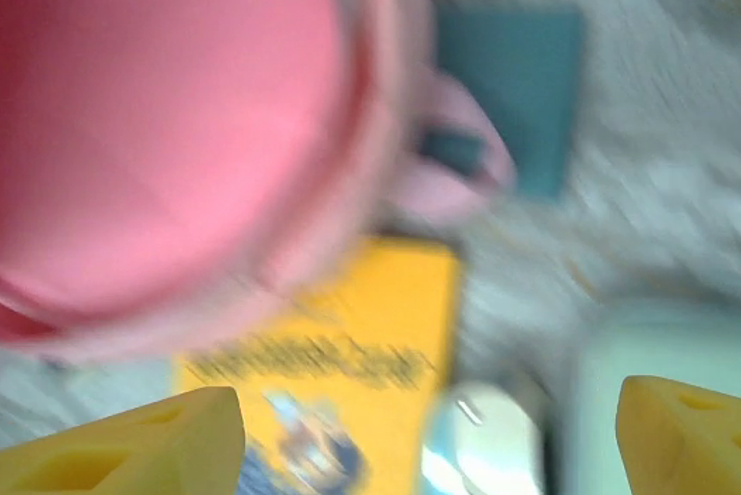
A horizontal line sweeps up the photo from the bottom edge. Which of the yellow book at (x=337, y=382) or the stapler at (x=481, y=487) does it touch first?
The stapler.
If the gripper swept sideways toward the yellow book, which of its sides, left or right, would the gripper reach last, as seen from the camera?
Left.
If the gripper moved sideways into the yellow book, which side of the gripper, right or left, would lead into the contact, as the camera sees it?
Left.
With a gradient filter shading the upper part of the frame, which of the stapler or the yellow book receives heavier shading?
The yellow book.
